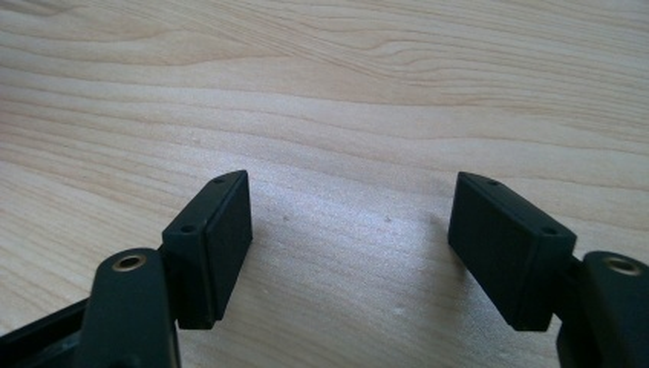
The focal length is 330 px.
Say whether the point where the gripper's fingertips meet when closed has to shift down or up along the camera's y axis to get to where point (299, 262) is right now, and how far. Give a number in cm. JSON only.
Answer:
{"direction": "down", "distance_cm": 1.8}

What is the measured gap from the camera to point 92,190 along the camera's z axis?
11.5 centimetres

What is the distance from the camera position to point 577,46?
0.498 feet

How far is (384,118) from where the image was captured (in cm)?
13.1

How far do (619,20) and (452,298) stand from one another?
16.5 cm

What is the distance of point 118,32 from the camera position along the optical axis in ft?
0.51

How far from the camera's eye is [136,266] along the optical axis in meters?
0.06

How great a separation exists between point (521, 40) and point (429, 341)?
0.461 ft

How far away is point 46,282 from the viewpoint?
0.328 ft

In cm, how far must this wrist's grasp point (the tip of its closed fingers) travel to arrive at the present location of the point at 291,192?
2.1

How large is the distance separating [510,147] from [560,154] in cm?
1.9

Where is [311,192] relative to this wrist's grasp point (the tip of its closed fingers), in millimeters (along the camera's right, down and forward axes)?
(-13, -4, 3)

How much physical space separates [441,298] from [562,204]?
56mm

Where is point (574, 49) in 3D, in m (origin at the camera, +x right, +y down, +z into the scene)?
(0.114, -0.061, 0.151)

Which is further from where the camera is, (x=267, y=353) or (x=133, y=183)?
(x=133, y=183)

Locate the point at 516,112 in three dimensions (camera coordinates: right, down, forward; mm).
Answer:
(78, -29, 133)

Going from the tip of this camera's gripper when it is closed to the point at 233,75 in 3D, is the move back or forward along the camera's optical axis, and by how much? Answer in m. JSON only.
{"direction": "forward", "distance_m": 0.029}

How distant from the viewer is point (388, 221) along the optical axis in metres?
0.11

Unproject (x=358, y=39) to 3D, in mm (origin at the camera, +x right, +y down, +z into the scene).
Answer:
(16, -67, 153)

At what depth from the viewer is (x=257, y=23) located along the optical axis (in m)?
0.16

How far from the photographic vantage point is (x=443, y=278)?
0.334ft

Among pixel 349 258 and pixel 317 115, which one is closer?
pixel 349 258

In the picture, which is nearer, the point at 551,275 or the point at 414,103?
the point at 551,275

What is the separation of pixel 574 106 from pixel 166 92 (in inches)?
6.60

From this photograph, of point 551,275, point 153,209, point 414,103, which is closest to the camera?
point 551,275

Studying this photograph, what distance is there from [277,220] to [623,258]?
0.09 metres

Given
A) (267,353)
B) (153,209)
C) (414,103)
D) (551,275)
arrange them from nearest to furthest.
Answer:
(551,275) < (267,353) < (153,209) < (414,103)
